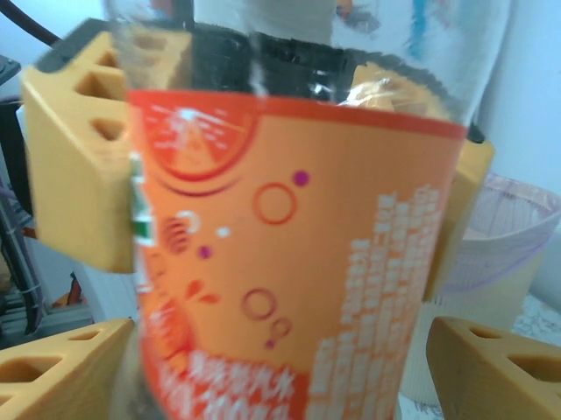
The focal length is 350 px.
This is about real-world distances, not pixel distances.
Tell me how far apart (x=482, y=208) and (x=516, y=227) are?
0.06 meters

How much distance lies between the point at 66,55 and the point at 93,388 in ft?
0.23

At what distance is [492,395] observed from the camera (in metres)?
0.07

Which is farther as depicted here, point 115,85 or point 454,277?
point 454,277

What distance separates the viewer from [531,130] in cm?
74.0

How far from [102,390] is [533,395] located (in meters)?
0.09

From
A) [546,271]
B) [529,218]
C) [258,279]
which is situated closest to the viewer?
[258,279]

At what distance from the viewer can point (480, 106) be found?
861mm

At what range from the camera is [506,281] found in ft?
1.38

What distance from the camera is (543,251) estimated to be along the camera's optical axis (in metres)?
0.44

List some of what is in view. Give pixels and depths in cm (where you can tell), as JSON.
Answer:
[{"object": "label", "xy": [298, 263]}, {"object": "pink-lined bin", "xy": [504, 254], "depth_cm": 39.0}]

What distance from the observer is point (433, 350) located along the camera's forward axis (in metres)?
0.09

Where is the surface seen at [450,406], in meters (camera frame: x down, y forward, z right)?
(0.048, 0.083, 0.041)

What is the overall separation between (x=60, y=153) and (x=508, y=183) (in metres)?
0.61

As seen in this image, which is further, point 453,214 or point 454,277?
point 454,277

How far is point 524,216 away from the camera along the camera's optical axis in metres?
0.51

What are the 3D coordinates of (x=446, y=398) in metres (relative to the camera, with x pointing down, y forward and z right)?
(0.047, 0.085, 0.041)

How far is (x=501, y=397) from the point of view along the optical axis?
6.4 centimetres
